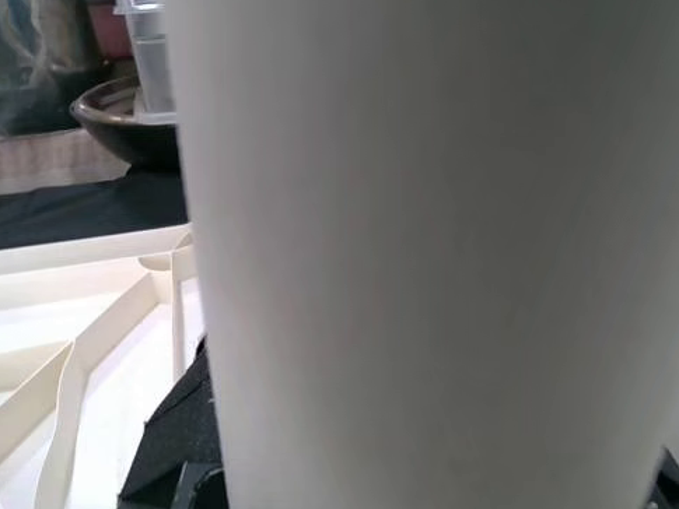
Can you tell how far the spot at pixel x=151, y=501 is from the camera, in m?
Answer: Around 0.064 m.
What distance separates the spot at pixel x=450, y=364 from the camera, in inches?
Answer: I'd say 2.1 in.
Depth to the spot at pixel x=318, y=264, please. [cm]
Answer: About 5.1 cm.
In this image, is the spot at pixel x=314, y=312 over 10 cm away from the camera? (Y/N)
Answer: N
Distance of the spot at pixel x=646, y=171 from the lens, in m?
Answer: 0.045 m from the camera.
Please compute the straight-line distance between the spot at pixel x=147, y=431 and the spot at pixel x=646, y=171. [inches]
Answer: Somewhere around 2.5 in.
